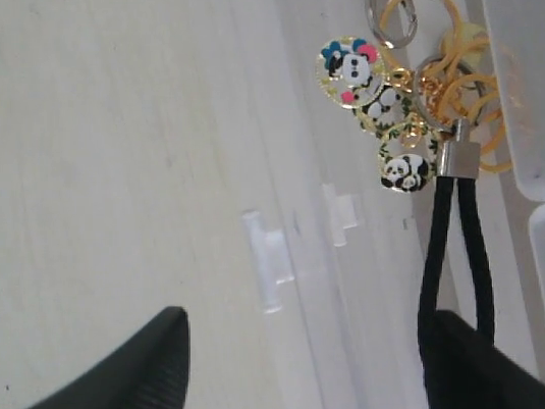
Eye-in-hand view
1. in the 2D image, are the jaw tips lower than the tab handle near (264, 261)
Yes
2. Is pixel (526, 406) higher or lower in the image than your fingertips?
Lower
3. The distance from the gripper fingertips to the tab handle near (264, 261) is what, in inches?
About 5 in
